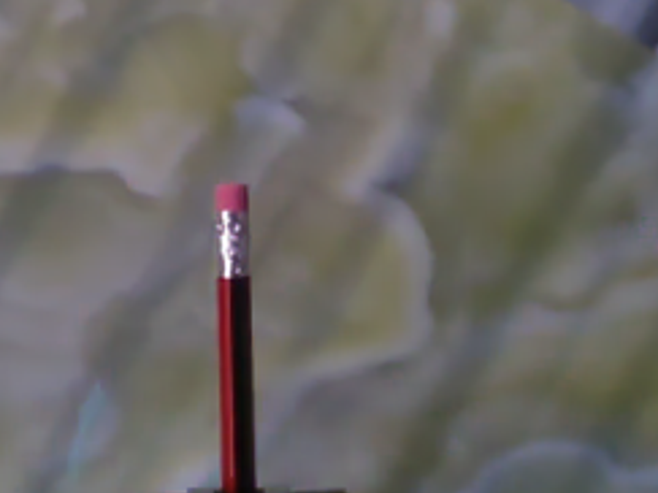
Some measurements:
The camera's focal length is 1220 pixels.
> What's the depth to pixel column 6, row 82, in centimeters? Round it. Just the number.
31
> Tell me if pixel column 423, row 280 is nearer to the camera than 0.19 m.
no
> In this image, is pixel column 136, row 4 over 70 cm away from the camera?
no
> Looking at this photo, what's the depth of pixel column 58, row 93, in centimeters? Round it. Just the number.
31
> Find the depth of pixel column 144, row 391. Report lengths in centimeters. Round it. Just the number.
31
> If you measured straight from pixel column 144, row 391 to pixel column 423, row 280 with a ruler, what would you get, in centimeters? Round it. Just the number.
8
